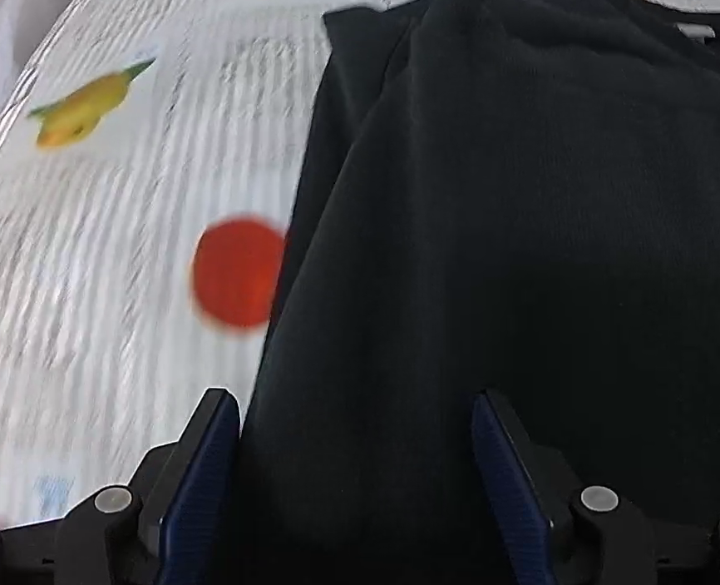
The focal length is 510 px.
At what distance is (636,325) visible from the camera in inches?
5.73

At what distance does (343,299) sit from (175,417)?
0.067 metres

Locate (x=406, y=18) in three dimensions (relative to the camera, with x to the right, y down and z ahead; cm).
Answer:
(2.4, -13.6, 22.9)

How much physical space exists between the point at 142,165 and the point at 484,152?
0.152 m

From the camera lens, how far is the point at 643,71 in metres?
0.218

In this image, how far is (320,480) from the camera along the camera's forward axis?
0.392 feet

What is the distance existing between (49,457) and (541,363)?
0.530ft

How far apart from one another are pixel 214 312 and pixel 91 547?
117 millimetres

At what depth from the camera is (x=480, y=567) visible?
0.363ft

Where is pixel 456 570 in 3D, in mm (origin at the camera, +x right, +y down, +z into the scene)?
(24, 68, 111)

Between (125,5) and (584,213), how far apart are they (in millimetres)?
352

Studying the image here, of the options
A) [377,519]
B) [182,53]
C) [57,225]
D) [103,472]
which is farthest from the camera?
[182,53]

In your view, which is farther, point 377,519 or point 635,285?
point 635,285

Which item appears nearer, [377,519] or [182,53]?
[377,519]

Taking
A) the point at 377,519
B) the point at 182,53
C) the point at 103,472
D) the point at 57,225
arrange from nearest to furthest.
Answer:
the point at 377,519, the point at 103,472, the point at 57,225, the point at 182,53

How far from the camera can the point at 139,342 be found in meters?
0.169

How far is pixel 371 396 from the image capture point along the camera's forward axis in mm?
132

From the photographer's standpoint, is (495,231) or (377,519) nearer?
(377,519)

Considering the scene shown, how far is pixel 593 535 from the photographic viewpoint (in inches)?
2.77

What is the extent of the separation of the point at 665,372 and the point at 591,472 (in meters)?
0.041

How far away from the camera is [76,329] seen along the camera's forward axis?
17.1 centimetres

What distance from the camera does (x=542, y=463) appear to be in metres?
0.090

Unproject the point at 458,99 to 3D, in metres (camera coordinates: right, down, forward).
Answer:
(0.040, -0.077, 0.192)
